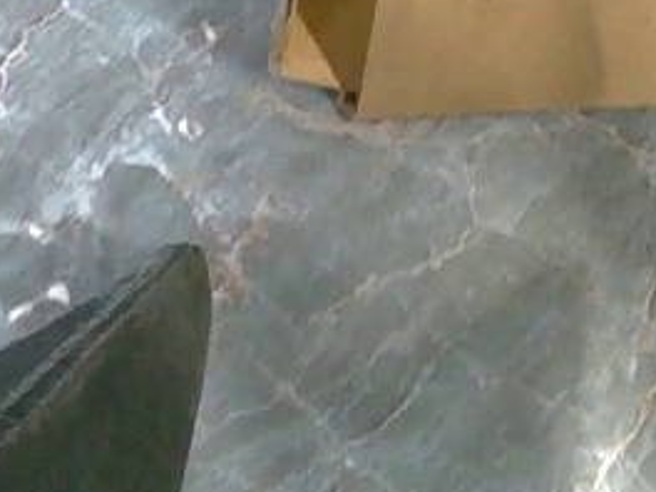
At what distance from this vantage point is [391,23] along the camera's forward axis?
14.6 centimetres

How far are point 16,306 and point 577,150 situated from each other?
9.1cm

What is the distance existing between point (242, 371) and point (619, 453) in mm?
62

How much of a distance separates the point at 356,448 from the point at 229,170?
0.047 metres

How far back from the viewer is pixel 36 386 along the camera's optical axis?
0.325 feet

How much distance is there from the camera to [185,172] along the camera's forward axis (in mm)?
171

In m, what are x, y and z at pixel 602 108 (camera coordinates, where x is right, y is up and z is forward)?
(0.046, 0.023, 0.173)

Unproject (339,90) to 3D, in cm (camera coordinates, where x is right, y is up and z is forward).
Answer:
(0.2, 2.5, 17.2)

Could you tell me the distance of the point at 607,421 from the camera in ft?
0.571

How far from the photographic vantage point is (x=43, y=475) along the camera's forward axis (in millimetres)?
96

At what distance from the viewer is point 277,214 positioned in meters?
0.172

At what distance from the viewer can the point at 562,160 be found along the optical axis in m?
0.177

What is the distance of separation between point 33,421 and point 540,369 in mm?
99

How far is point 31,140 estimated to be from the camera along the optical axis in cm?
16.9

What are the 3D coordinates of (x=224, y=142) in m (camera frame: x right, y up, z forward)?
(-0.016, 0.016, 0.172)

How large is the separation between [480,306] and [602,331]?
2.1 cm

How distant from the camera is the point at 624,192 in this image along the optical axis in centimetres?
17.7
